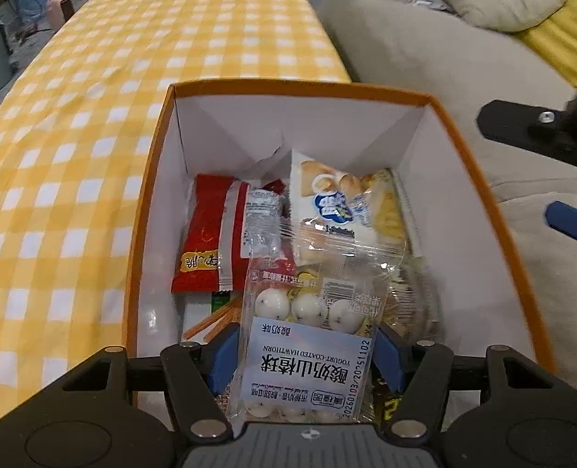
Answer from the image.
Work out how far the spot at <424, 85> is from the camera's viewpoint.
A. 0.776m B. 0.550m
B.
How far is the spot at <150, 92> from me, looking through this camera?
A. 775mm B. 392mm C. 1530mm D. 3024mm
B.
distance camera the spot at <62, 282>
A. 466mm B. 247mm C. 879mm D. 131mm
B.
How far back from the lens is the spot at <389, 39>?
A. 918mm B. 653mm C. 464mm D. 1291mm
B.
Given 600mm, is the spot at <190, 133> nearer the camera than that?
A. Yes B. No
A.
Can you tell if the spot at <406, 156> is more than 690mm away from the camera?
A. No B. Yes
A.
